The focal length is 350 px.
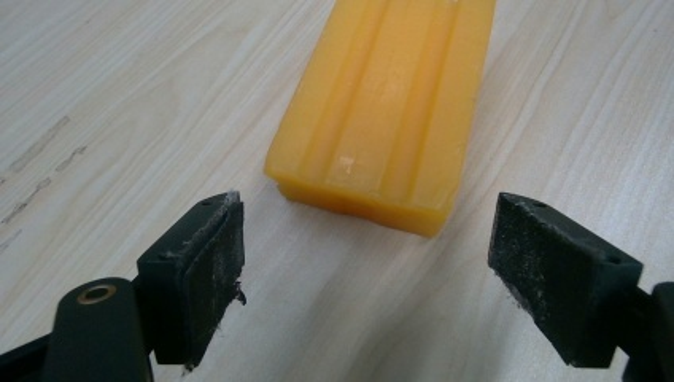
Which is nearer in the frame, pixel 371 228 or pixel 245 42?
pixel 371 228

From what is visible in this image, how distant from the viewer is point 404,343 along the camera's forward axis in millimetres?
128

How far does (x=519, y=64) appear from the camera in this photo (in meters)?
0.169

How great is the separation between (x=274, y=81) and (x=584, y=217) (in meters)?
0.157

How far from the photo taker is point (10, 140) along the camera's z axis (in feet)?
0.634

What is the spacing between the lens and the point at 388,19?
5.82 inches

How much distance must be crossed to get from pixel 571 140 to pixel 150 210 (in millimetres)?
195

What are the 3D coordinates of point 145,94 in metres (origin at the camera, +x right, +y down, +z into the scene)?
(-0.108, -0.054, 0.193)

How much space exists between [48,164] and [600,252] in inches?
9.37

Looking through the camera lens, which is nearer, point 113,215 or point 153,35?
point 113,215

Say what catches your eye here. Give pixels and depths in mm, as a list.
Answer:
- orange ribbed block [382,112]: 131 mm

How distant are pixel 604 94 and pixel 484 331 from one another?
122mm

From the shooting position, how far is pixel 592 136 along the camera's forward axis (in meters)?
0.150

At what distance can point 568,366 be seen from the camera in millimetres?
119

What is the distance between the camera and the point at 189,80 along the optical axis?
0.193 meters

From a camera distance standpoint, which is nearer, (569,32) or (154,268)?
(154,268)

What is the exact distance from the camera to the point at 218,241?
0.257ft

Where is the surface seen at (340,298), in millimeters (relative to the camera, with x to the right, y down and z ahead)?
(1, 43, 137)
